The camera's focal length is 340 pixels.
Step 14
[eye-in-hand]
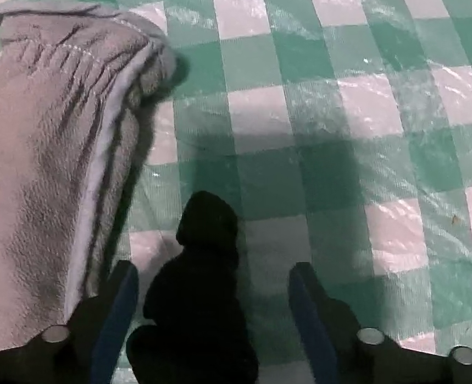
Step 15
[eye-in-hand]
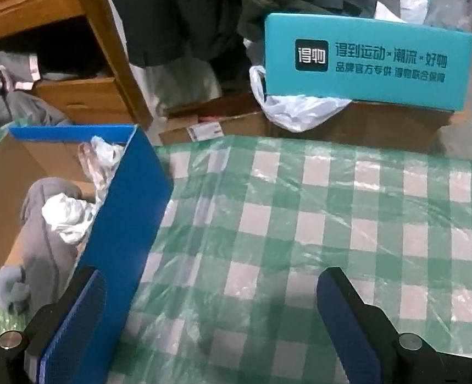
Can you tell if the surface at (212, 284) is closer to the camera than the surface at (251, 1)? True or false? true
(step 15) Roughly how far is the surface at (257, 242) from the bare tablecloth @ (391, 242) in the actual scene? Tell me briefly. Approximately 0.145m.
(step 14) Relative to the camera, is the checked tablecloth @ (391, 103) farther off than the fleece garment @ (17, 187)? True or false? true
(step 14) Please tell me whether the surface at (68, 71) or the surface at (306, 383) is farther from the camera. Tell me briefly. The surface at (306, 383) is farther.
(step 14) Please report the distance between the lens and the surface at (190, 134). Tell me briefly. It's roughly 0.172m from the lens.
